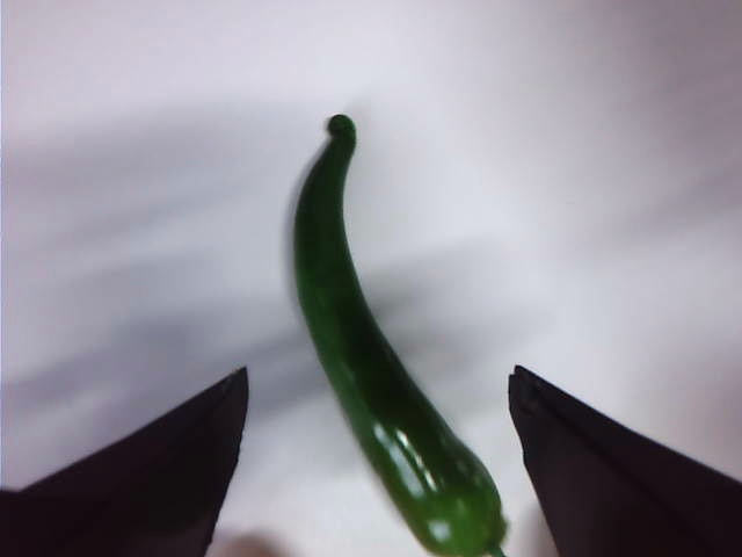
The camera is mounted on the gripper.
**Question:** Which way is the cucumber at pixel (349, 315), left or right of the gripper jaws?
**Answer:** Left, no doubt.

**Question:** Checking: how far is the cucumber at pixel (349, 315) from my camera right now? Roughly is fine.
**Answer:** Approximately 18 cm.

